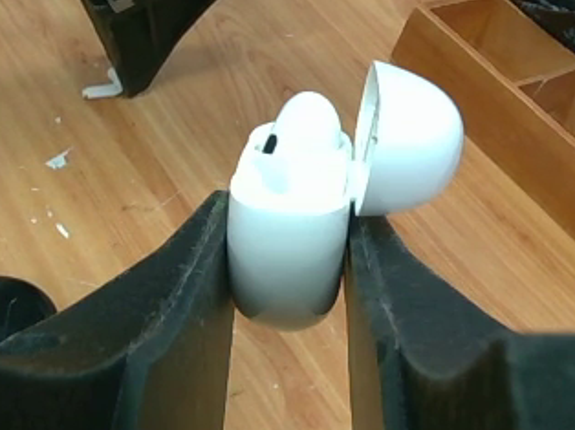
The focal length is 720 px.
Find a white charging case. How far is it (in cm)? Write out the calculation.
Pixel: (297, 194)
Opposite edges: (231, 284), (424, 78)
Size in the image = sqrt((424 - 231)^2 + (284 - 78)^2) = 282 px
Actual size ≈ 4.9 cm
Depth = focal length * actual size / size in the image = 720 * 4.9 / 282 = 12.5 cm
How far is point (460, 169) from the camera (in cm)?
43.9
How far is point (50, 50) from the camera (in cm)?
39.9
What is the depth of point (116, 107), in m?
0.38
